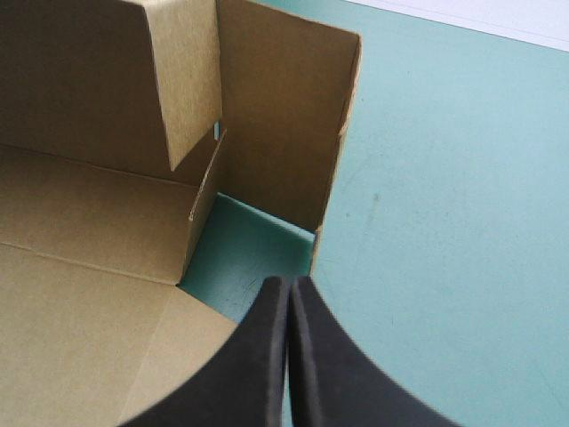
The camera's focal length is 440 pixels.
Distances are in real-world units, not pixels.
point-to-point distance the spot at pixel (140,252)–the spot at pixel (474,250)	0.291 metres.
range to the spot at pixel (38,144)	0.374 metres.
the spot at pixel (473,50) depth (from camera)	0.602 metres.
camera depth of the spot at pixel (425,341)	0.339 metres.
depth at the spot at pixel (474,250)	0.396 metres.
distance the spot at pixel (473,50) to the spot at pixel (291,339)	0.608 metres.
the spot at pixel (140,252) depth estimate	0.364 metres.
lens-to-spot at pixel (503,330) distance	0.350 metres.
